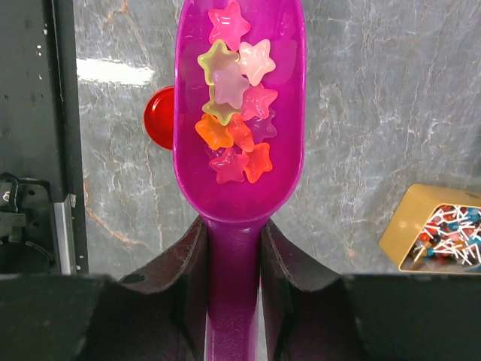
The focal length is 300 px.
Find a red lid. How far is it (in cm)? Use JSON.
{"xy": [159, 109], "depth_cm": 28.6}
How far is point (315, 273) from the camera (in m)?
0.077
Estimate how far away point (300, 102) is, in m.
0.112
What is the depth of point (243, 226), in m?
0.118
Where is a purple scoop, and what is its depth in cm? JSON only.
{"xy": [236, 210], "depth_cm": 11.8}
